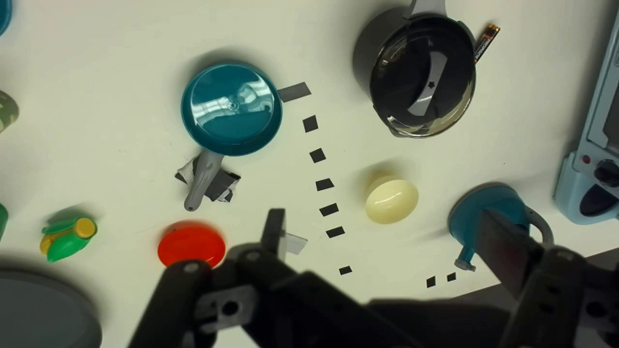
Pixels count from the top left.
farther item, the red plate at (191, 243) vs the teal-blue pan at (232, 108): red plate
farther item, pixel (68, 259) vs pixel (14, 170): pixel (68, 259)
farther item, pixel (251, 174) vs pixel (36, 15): pixel (251, 174)
